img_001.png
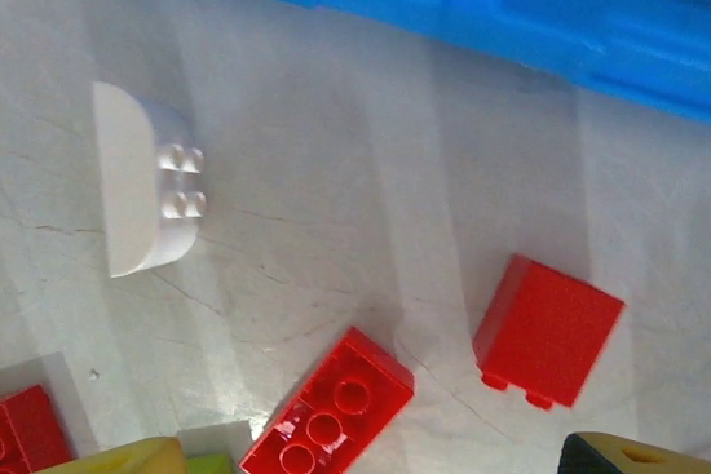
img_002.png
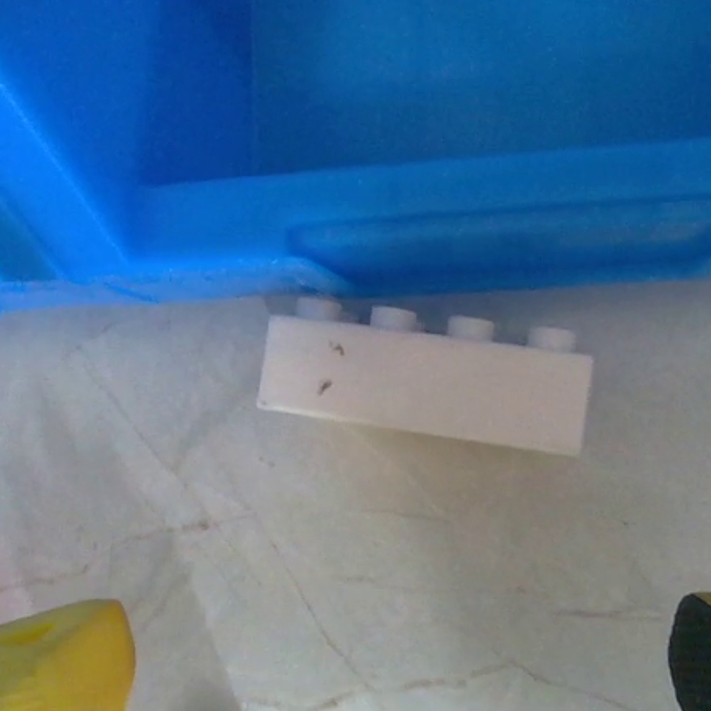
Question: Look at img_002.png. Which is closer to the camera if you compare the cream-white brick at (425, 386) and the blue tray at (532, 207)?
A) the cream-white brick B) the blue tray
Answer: B)

